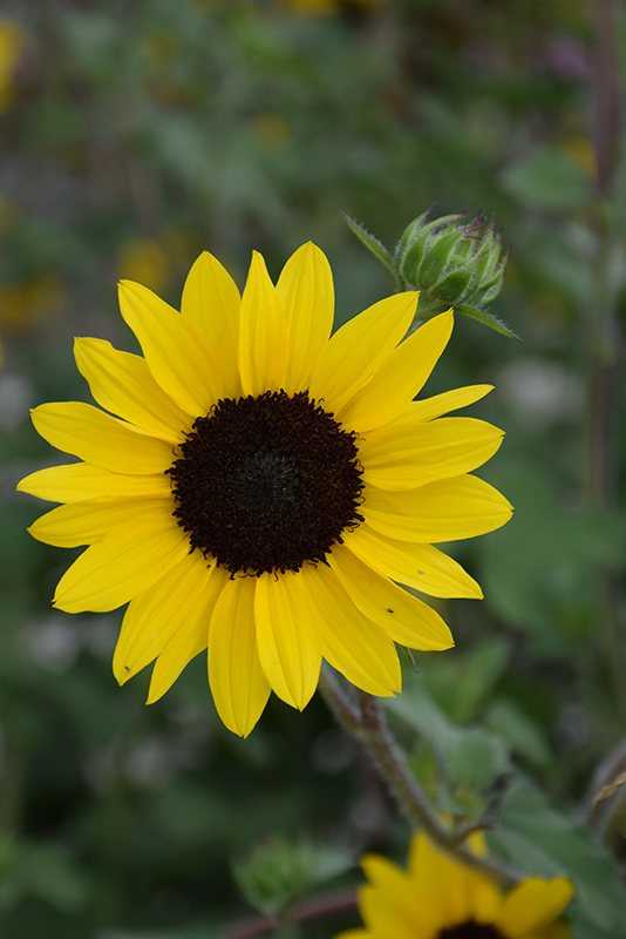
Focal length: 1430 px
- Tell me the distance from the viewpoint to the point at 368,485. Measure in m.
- 0.232 m
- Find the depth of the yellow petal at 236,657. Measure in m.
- 0.228 m
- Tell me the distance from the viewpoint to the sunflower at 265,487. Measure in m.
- 0.233 m
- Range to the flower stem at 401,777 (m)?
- 0.231 m
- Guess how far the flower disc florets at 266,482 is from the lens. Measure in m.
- 0.233 m
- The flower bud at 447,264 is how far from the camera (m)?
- 0.217 m
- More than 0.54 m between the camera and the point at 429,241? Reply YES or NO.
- NO
